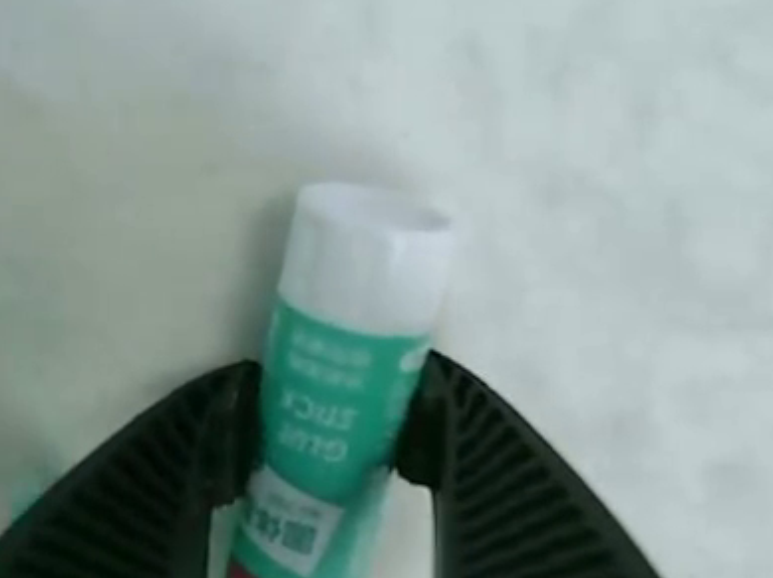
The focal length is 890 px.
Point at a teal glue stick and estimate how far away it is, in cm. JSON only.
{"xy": [366, 251], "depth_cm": 12.3}
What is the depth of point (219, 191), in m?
0.139
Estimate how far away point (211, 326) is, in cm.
14.6
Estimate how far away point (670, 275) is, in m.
0.144
